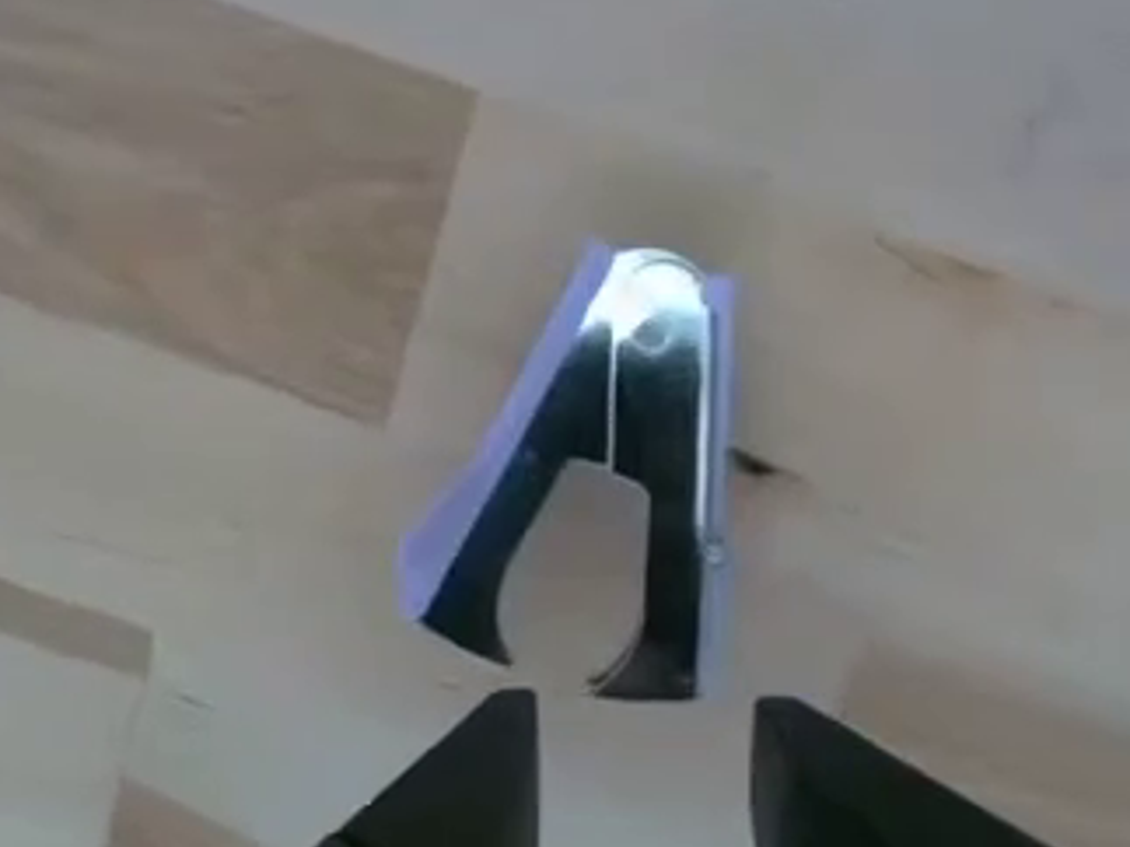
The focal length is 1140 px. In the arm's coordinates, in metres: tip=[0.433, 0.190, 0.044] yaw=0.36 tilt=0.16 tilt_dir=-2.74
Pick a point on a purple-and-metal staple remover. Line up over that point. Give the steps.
Purple-and-metal staple remover: at (673, 435)
Where the gripper would land: (672, 571)
Error right in the picture ≈ 0.000 m
Error up in the picture ≈ 0.017 m
Picture right, in the arm's axes = (cos(yaw), sin(yaw)) = (cos(0.36), sin(0.36)) = (0.936, 0.352)
Picture up, in the arm's axes = (-sin(yaw), cos(yaw)) = (-0.352, 0.936)
Move = error right × picture right + error up × picture up = 0.000 × (0.936, 0.352) + 0.017 × (-0.352, 0.936) = (-0.006, 0.016) m
New position = tip + move = (0.433, 0.190) + (-0.006, 0.016) = (0.427, 0.206) m
Distance to move = √((-0.006)² + 0.016²) = 0.017 m
Lined up to begin with (within 0.02 m)? 0.017 < 0.02, so yes
